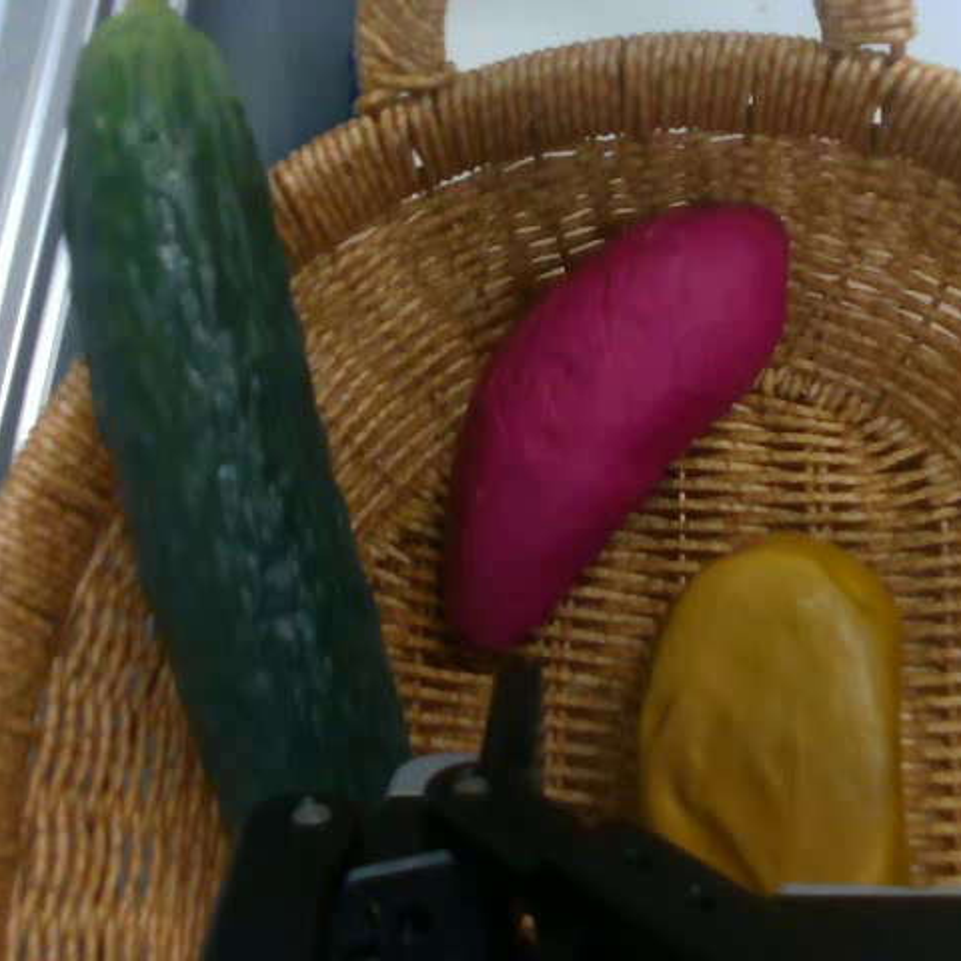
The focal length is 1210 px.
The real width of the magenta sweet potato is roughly five centimetres.
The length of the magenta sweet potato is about ten centimetres.
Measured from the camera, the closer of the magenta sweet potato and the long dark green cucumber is the long dark green cucumber.
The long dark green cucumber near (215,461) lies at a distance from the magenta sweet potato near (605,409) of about eight centimetres.
